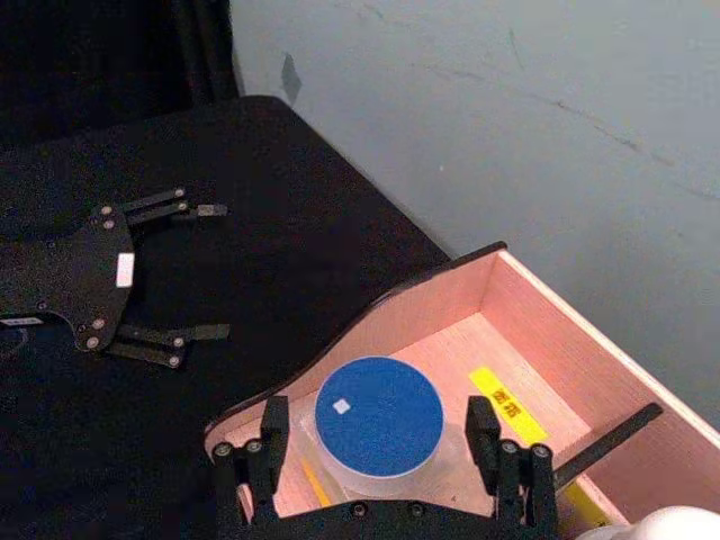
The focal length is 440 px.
To grasp the lid, what opening width is needed?
2.0 inches
The lid is how far from the camera?
7.0 inches
